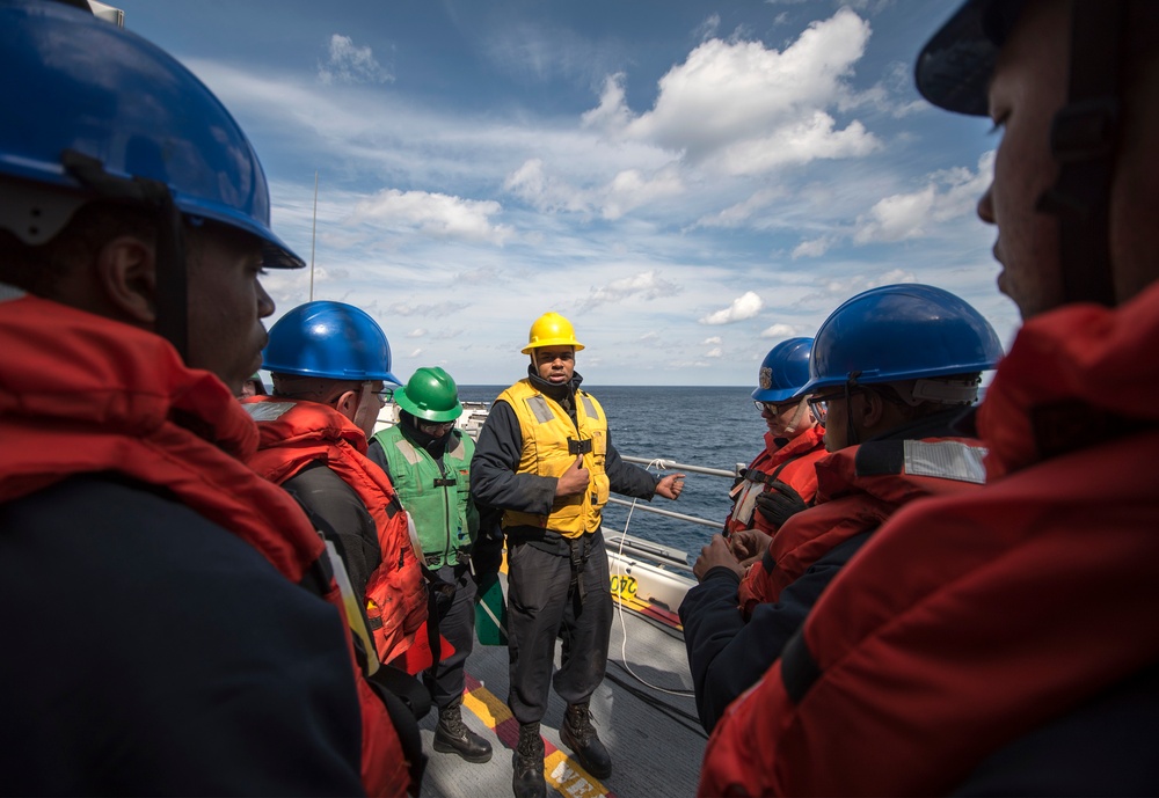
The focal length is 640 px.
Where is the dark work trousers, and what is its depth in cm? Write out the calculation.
Pixel: (552, 620)
Edges: (538, 722), (561, 553)
Apparent size = √((561 − 538)² + (722 − 553)²) = 171 px
Actual size ≈ 57.7 cm
Depth = focal length × actual size / apparent size = 640 × 57.7 / 171 = 216.0 cm
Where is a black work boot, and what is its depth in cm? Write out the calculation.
Pixel: (585, 741)
Edges: (568, 704), (603, 777)
Apparent size = √((603 − 568)² + (777 − 704)²) = 81 px
Actual size ≈ 27.0 cm
Depth = focal length × actual size / apparent size = 640 × 27.0 / 81 = 213.3 cm
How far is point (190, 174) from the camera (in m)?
0.923
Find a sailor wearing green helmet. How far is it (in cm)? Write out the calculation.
Pixel: (440, 529)
Edges: (420, 370), (465, 759)
Apparent size = √((465 − 420)² + (759 − 370)²) = 392 px
Actual size ≈ 151.0 cm
Depth = focal length × actual size / apparent size = 640 × 151.0 / 392 = 246.5 cm
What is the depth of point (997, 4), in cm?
83.0
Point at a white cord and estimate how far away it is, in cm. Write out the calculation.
Pixel: (620, 605)
Edges: (641, 683), (646, 466)
Apparent size = √((646 − 641)² + (683 − 466)²) = 217 px
Actual size ≈ 100.1 cm
Depth = focal length × actual size / apparent size = 640 × 100.1 / 217 = 295.2 cm
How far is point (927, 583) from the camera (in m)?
0.679
